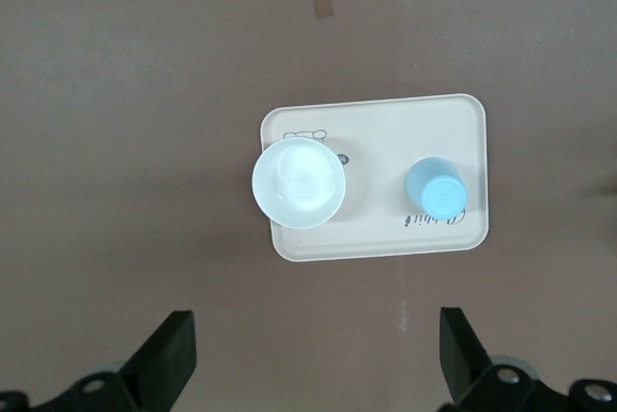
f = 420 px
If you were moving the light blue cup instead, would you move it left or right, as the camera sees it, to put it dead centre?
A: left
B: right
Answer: A
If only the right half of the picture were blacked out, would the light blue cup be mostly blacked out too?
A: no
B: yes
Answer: B
